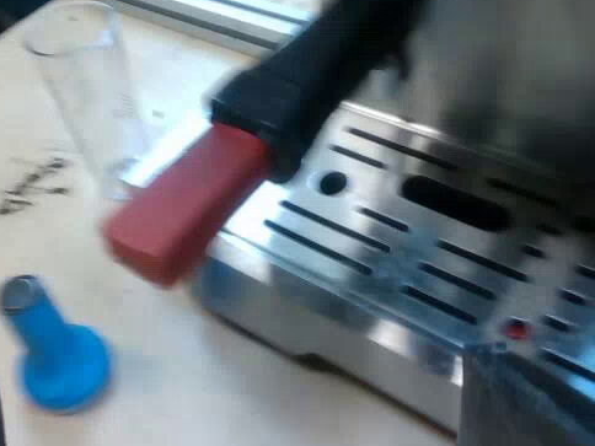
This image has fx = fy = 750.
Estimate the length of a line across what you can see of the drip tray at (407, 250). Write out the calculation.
Physical span ≈ 12.8 cm
Edge pixels: (367, 382), (475, 153)
Span in the image = √((475 − 367)² + (382 − 153)²) = 253 px
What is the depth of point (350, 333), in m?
0.329
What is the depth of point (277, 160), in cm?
20.4
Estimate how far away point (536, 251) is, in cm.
33.0
